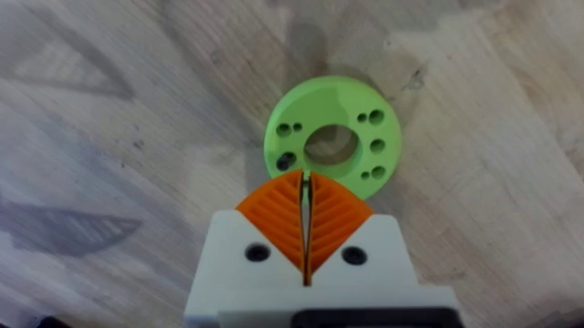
### What's the extra depth of the spot at (502, 282) beyond the spot at (516, 35)?
approximately 93 mm

### Which is further into the scene, the spot at (343, 147) or the spot at (29, 271)?
the spot at (29, 271)

### What is the distance between the camera and the spot at (545, 46)?
approximately 201 mm

